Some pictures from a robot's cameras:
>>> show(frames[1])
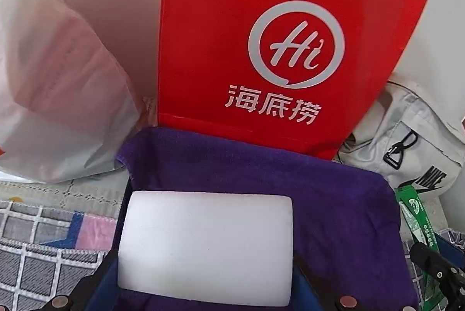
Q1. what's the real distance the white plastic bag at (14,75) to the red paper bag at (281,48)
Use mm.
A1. 194

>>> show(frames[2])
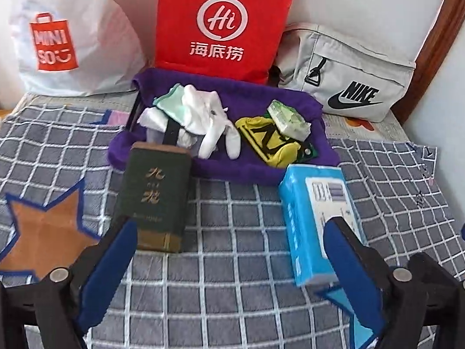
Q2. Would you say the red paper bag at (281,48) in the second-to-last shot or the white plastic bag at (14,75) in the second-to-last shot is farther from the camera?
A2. red paper bag

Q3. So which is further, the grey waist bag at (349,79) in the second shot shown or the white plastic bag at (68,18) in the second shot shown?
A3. grey waist bag

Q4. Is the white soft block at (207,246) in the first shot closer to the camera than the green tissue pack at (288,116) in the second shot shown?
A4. Yes.

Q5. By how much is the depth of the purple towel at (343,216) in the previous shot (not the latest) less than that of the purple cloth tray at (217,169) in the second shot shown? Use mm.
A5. 107

